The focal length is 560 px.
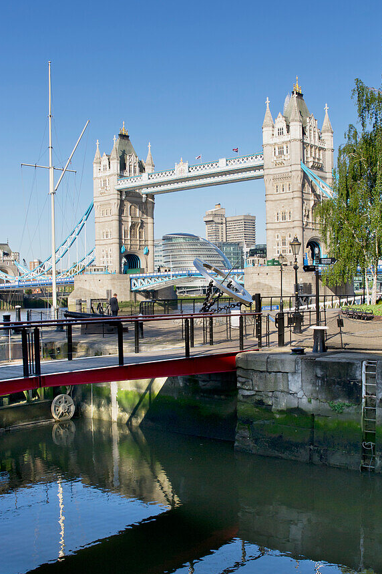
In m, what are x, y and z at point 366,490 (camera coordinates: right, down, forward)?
(3.62, 4.19, 11.36)

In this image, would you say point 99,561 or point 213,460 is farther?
point 213,460

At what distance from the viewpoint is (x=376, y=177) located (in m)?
27.6

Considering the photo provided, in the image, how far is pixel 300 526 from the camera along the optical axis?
10.2 m

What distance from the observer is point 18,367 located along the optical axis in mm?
10121

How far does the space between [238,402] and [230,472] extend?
202 cm

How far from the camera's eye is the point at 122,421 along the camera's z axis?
18.6m

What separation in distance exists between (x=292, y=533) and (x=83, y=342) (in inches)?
213

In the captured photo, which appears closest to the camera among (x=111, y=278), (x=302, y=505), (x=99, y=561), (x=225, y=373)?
(x=99, y=561)

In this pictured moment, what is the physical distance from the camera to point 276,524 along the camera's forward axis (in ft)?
34.0

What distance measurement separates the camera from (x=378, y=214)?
26180 millimetres

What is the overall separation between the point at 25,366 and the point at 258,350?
7.04m

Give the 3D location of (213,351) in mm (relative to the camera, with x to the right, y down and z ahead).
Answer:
(563, 1616, 14087)

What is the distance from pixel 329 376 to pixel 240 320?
278 centimetres

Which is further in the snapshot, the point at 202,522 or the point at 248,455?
the point at 248,455

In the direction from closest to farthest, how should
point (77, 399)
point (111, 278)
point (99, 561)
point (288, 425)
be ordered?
point (99, 561) → point (288, 425) → point (77, 399) → point (111, 278)

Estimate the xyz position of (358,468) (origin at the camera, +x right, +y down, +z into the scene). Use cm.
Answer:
(373, 402, 1226)

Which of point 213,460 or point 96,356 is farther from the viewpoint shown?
point 213,460

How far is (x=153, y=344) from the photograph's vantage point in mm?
12693

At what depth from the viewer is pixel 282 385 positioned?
13.7 metres

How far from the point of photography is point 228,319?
51.3 ft

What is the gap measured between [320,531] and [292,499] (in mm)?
1351

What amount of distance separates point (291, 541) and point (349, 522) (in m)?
1.27
